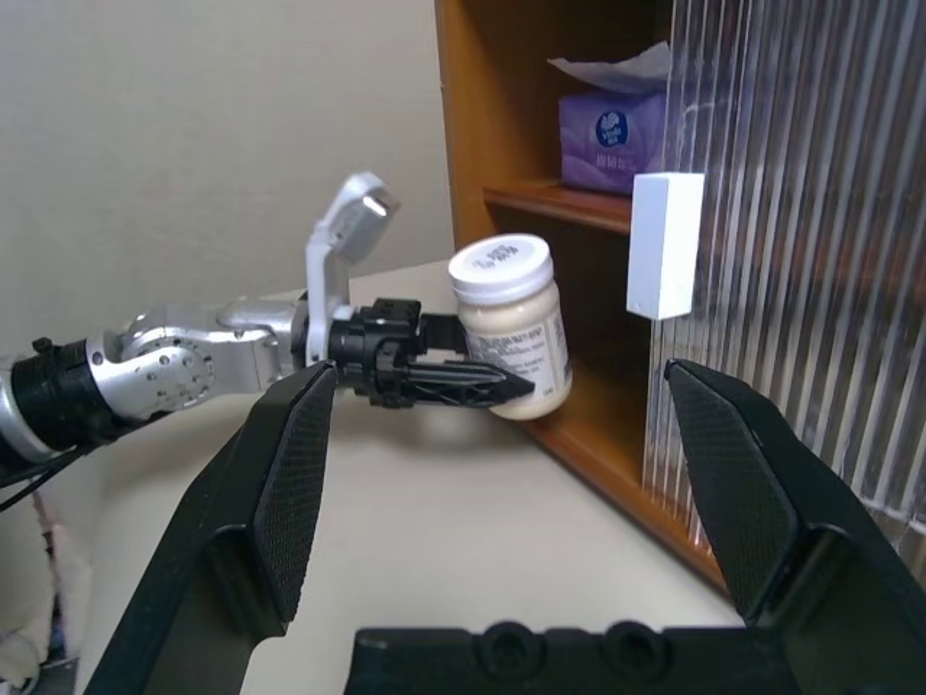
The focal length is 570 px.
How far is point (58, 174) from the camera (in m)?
0.82
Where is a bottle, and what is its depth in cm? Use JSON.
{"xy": [502, 283], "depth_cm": 29.9}
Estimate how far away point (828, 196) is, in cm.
18.1
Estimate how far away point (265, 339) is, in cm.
32.3
